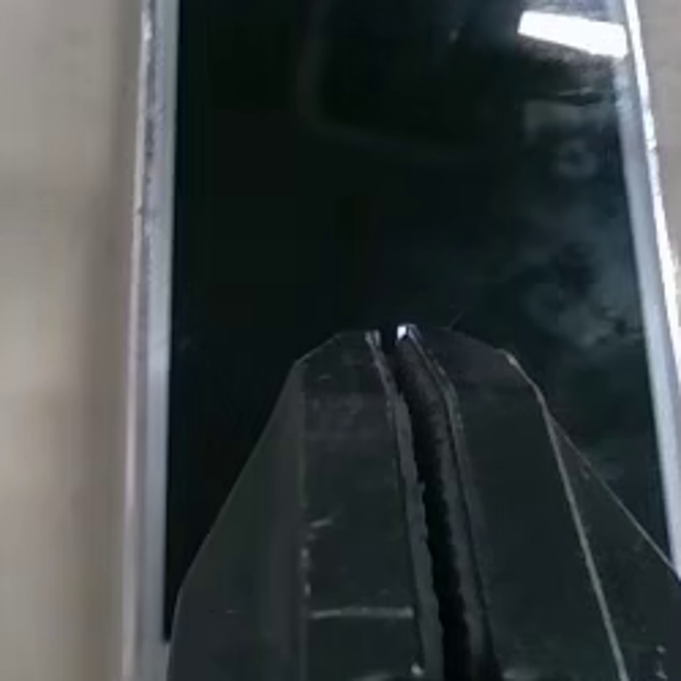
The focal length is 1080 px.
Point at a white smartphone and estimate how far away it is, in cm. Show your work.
Pixel: (494, 189)
Opposite edges: (134, 281), (675, 301)
Size in the image = √((675 − 134)² + (301 − 281)²) = 541 px
True size ≈ 6.0 cm
Depth = focal length × true size ÷ size in the image = 1080 × 6.0 ÷ 541 = 12.0 cm
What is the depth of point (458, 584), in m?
0.064
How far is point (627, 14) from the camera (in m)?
0.131
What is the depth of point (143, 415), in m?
0.109
